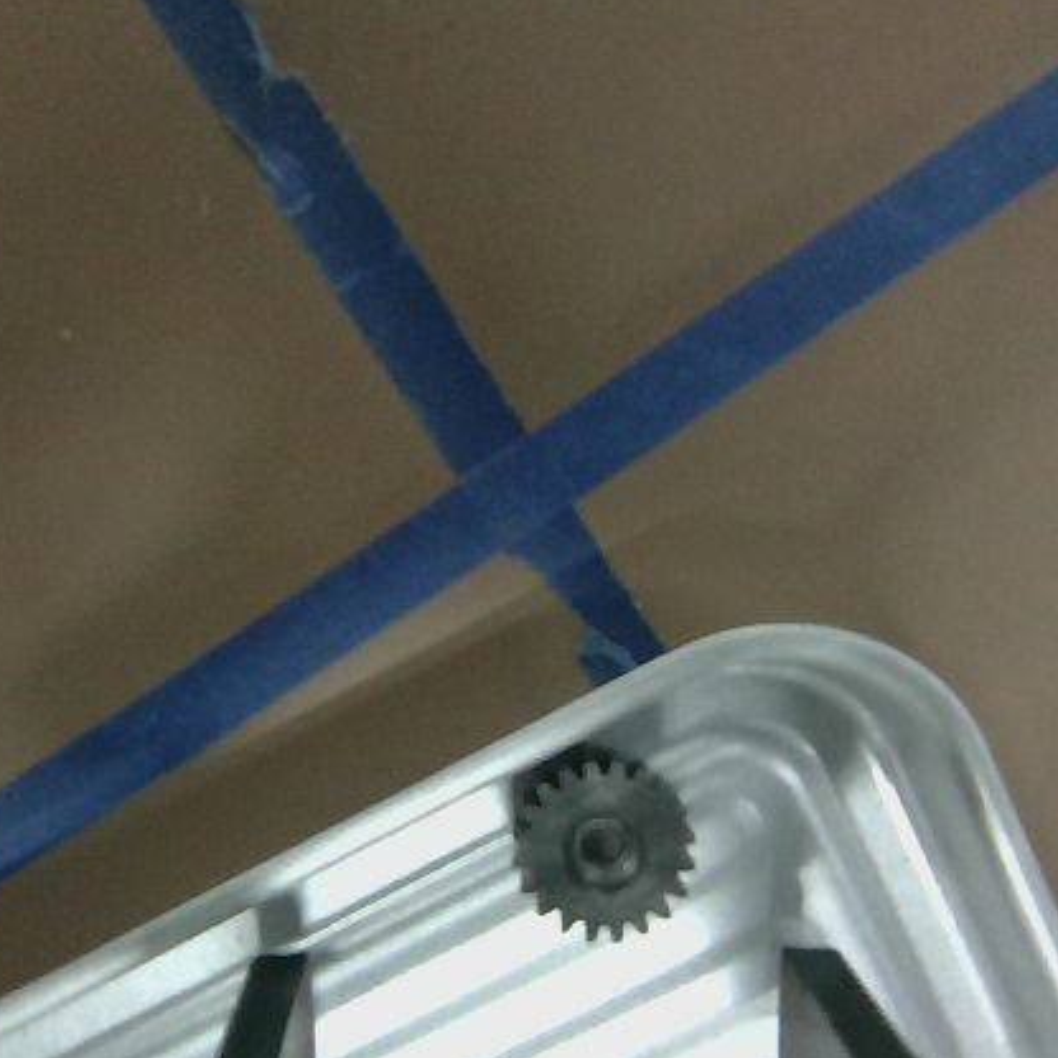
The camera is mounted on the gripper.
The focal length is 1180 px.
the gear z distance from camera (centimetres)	14.1
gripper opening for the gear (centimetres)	2.1
